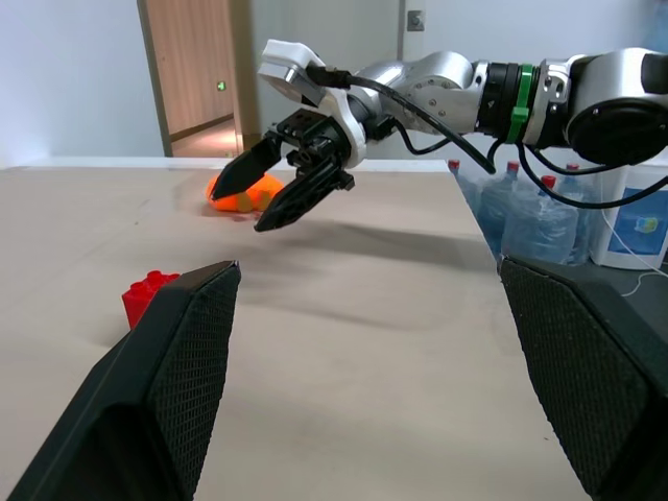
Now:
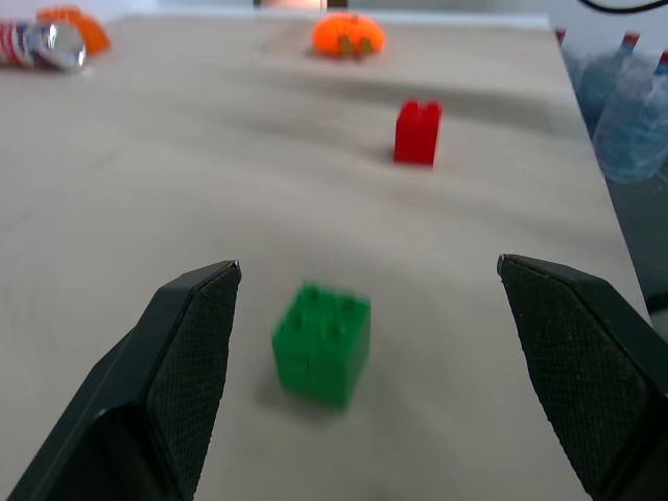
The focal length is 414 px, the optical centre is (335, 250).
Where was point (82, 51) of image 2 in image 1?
out of view
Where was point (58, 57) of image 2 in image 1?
out of view
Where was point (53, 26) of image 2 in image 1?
out of view
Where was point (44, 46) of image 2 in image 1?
out of view
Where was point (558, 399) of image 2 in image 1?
on the gripper
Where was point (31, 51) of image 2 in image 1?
out of view
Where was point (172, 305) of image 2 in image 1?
on the gripper
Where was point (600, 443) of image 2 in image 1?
on the gripper
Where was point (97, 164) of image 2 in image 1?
out of view
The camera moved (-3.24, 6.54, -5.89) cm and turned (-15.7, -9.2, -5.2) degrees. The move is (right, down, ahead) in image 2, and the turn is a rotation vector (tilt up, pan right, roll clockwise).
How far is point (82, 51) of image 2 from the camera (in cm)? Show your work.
Match in image 1: out of view, so can't triangulate
Depth by eye ≈ 54.7 cm
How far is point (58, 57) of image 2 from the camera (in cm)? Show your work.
Match in image 1: out of view, so can't triangulate
Depth by eye ≈ 52.2 cm
